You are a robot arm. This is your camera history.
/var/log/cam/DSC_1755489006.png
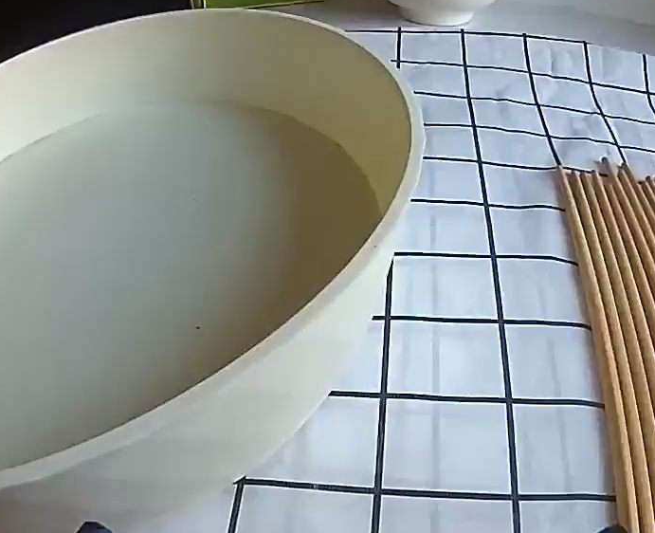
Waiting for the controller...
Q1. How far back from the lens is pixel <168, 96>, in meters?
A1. 0.331

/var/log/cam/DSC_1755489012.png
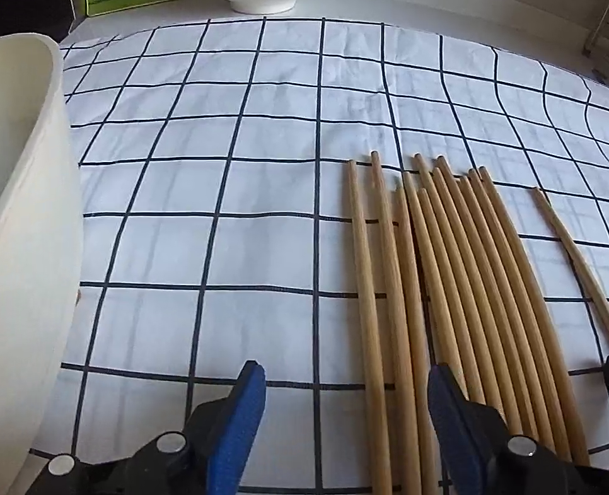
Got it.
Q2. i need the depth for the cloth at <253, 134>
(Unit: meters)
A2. 0.212

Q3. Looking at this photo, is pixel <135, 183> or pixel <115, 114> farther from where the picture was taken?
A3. pixel <115, 114>

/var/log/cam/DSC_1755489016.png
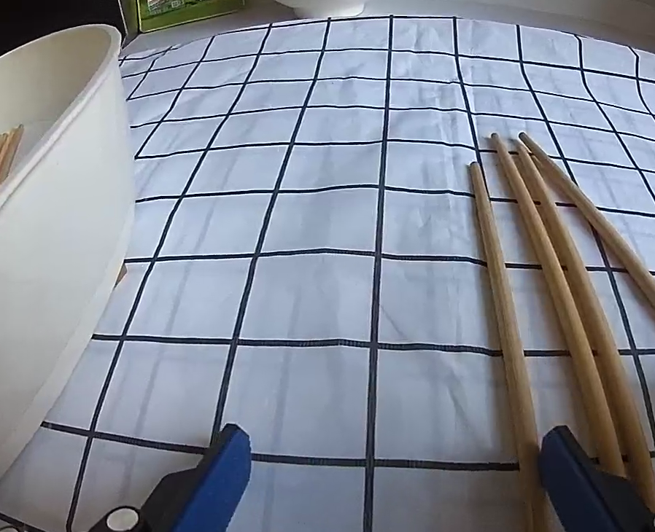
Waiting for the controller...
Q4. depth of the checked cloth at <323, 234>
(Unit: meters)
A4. 0.175

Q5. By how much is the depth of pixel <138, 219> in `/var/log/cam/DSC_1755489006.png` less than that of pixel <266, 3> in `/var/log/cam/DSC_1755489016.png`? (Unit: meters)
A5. 0.176

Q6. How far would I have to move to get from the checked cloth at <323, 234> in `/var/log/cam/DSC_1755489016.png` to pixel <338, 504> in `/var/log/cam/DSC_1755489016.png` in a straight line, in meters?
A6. 0.102

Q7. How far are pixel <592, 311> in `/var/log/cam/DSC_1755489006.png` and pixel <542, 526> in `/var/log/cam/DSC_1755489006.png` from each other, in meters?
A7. 0.101

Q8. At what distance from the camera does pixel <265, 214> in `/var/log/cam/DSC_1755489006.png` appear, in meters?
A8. 0.253

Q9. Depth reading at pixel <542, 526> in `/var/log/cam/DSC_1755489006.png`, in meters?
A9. 0.167

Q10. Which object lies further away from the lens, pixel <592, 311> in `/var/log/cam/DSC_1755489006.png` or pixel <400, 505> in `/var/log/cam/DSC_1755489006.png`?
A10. pixel <592, 311> in `/var/log/cam/DSC_1755489006.png`

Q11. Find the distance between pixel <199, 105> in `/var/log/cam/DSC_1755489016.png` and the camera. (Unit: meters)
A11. 0.269

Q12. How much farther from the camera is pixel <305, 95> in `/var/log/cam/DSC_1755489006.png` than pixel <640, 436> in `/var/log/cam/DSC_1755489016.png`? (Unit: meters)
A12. 0.189

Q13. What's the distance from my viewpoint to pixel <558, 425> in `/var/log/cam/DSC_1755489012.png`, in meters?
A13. 0.120

